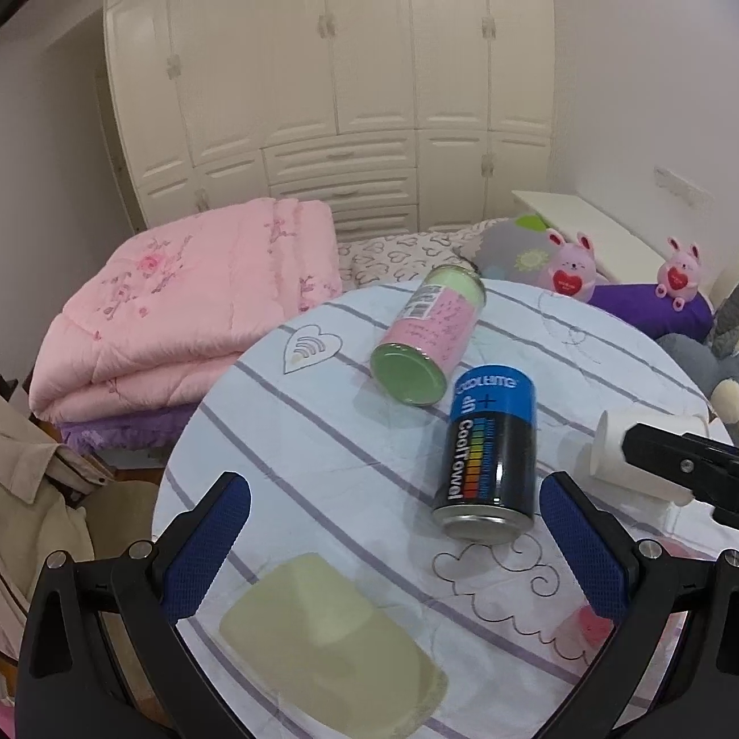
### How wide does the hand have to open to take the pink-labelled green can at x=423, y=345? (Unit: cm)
6.2 cm

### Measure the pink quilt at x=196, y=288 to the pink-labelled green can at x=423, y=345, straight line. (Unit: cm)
76.5 cm

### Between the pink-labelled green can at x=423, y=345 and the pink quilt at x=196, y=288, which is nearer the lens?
The pink-labelled green can

